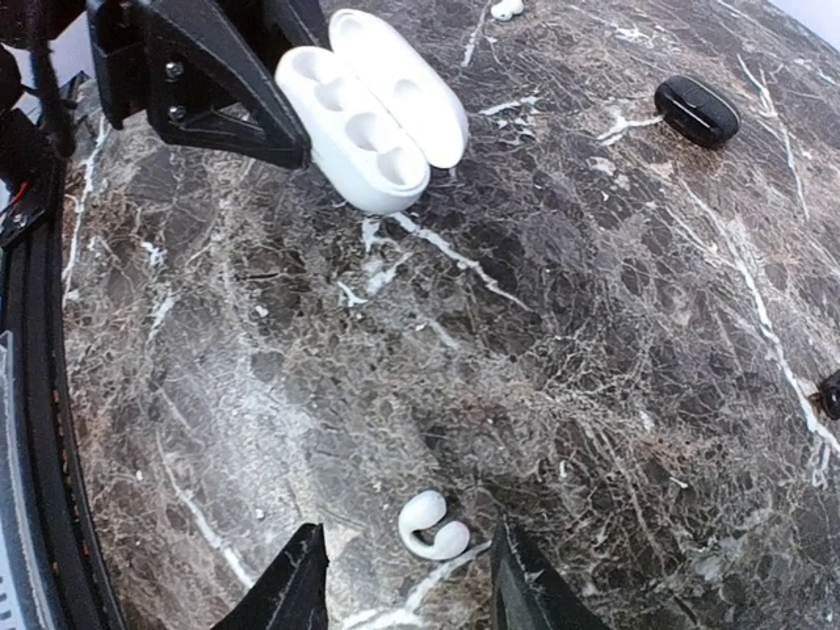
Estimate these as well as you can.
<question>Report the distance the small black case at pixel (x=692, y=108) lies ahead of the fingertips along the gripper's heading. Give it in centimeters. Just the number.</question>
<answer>17.3</answer>
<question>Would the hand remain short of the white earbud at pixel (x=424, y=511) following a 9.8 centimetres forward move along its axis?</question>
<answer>no</answer>
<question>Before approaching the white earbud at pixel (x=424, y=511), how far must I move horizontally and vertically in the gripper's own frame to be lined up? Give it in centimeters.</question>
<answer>right: 0.6 / down: 4.3</answer>
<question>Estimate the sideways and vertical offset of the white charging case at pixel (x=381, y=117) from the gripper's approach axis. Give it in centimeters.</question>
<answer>left: 0.9 / up: 8.7</answer>
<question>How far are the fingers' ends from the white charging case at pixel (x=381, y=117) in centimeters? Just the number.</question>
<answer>12.1</answer>
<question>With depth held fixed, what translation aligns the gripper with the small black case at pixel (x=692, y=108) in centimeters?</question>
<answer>right: 16.2 / up: 10.7</answer>
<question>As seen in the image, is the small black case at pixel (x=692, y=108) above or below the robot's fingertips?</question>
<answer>above</answer>
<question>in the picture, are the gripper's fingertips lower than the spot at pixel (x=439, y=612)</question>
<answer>no</answer>
